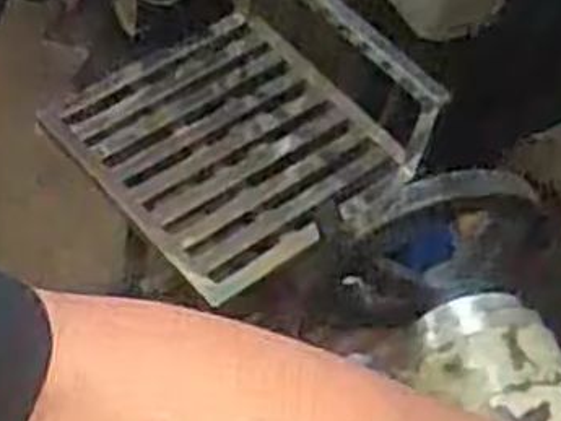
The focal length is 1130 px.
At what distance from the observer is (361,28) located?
4.415 ft

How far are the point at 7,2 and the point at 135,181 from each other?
1.42m

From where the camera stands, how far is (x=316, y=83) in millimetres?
1386

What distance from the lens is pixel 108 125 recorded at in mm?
1303

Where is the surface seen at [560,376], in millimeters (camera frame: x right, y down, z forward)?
(168, 100, 691)

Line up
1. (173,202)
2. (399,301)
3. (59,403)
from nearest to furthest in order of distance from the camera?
(59,403) < (399,301) < (173,202)

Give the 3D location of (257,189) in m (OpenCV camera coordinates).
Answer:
(-0.026, -0.024, 1.284)

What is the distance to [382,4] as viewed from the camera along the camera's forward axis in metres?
1.43

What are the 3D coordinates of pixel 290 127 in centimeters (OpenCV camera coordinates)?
(1.1, -9.8, 134.2)

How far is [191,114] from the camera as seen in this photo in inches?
52.52

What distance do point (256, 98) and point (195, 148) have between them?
0.360ft

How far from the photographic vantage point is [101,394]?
364mm

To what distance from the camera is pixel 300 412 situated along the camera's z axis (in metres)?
0.38

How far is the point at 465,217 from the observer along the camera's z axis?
29.78 inches

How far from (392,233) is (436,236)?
30 millimetres

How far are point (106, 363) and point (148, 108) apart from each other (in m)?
0.96

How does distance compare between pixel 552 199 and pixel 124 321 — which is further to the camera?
pixel 552 199

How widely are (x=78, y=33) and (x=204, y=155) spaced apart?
126.9 cm

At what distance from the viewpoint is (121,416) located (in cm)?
36.5

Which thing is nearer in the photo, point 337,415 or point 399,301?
point 337,415

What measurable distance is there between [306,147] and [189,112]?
145mm

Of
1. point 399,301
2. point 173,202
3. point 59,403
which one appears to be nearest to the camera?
point 59,403

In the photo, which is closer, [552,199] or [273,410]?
[273,410]
